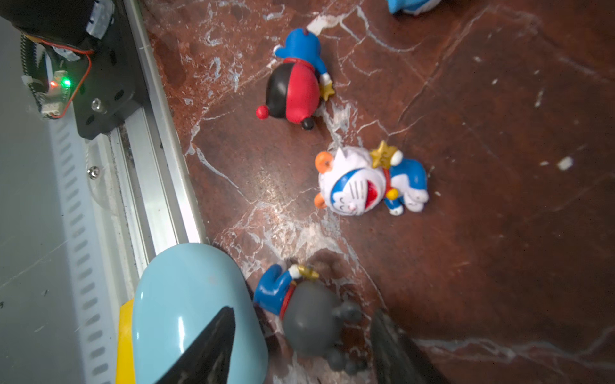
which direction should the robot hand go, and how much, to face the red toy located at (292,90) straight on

Left: 0.002 m, up: 0.082 m.

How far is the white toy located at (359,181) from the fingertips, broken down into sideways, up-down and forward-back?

Right: 0.026 m, up: 0.052 m, forward: 0.020 m.

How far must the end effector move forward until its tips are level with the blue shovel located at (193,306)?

0.017 m.

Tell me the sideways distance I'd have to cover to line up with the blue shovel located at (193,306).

Left: 0.056 m.

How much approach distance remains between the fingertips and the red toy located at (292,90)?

0.054 m.

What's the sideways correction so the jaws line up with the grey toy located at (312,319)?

Right: 0.007 m.

